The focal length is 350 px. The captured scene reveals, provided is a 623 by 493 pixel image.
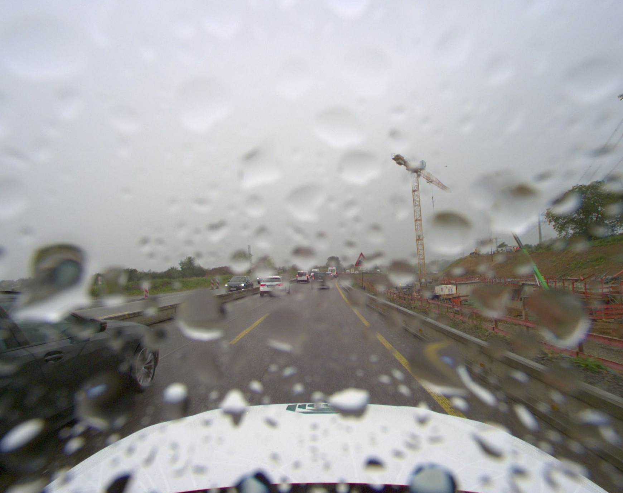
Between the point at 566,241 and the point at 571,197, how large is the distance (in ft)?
53.8

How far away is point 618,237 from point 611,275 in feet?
56.3

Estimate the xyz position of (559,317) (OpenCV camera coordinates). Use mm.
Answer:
(24656, 7100, 34424)

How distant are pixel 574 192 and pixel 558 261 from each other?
29013mm

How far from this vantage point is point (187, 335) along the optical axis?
873cm

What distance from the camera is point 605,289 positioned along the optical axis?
120ft

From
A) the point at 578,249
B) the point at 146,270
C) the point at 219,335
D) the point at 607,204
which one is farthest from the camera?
the point at 607,204

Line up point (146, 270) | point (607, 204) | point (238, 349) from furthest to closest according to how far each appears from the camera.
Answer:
point (607, 204) → point (146, 270) → point (238, 349)

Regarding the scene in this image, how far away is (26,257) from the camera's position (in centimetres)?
1464

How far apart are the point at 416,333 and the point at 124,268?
918 inches

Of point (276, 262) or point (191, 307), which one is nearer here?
point (191, 307)

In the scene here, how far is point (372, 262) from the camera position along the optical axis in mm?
26861

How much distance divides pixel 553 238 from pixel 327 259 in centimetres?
6700

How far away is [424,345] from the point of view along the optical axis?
6.85 meters

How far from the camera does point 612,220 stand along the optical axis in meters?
73.5

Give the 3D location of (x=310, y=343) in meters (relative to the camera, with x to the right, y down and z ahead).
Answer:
(-0.03, 2.11, 7.44)

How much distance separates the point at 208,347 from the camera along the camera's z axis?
23.5 feet

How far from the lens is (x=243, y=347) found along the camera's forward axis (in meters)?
7.06

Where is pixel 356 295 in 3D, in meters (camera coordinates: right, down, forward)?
(2.71, 3.06, 21.41)

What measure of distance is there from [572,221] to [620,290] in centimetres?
5025

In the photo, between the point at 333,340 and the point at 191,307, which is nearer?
the point at 333,340

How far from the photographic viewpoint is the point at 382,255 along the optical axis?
87.6 ft

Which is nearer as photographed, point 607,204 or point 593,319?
point 593,319
